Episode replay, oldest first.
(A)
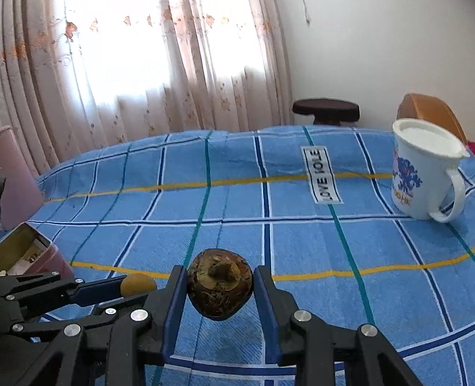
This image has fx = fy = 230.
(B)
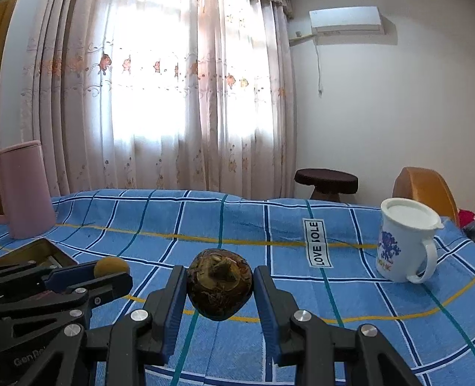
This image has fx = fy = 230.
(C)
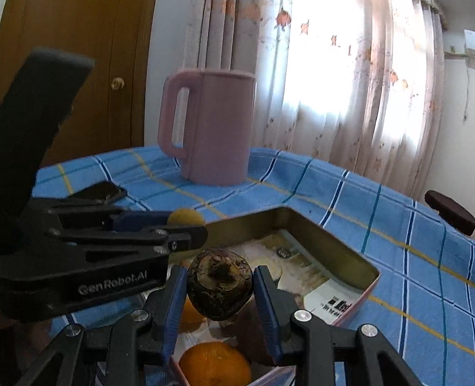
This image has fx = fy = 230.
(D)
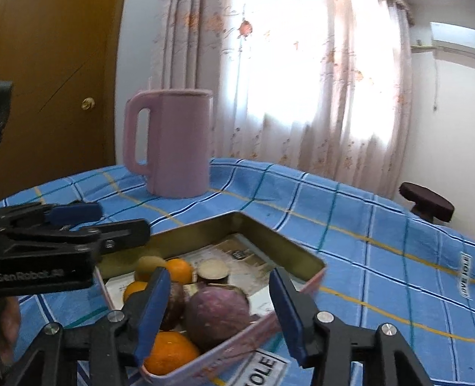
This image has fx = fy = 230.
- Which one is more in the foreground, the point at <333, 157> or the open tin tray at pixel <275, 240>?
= open tin tray at pixel <275, 240>
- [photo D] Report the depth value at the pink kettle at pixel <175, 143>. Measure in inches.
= 16.2
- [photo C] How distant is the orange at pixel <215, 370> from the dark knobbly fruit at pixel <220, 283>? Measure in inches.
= 2.1
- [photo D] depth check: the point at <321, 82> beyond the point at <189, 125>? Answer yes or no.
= yes
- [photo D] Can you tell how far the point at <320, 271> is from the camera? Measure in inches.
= 8.0
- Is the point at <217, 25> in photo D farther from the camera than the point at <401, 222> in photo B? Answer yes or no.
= yes
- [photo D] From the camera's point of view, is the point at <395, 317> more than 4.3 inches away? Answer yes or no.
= yes
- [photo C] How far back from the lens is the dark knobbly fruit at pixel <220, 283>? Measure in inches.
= 4.3
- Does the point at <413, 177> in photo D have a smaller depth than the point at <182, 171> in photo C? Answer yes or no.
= no
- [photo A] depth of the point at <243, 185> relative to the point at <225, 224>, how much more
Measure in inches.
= 2.4
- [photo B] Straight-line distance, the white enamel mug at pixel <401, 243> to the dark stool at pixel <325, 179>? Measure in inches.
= 68.8
